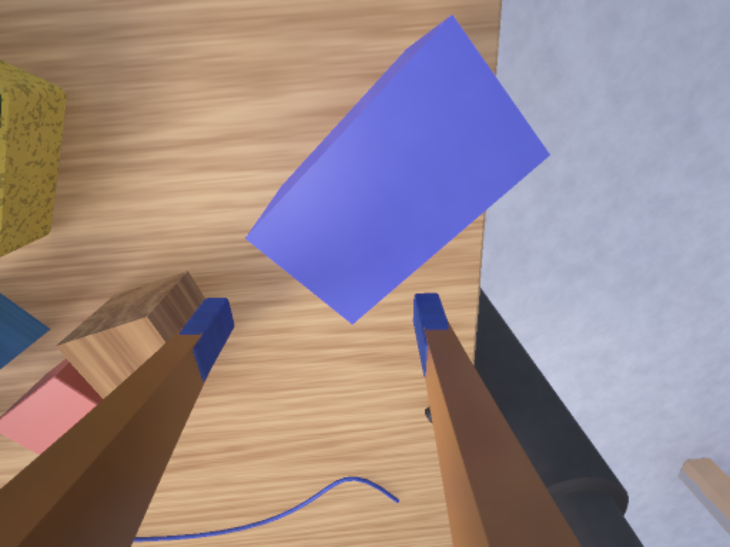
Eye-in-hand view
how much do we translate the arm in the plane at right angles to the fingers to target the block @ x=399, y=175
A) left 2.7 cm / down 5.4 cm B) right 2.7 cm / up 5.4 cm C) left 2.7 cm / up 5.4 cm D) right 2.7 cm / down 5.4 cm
B)
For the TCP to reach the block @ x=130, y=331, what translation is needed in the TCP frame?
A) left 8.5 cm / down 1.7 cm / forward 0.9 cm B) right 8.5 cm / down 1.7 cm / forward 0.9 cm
A)
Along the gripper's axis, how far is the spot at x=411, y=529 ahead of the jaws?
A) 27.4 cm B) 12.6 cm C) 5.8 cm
C)
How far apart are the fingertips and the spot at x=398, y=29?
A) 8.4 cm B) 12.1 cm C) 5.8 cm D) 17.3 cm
B)
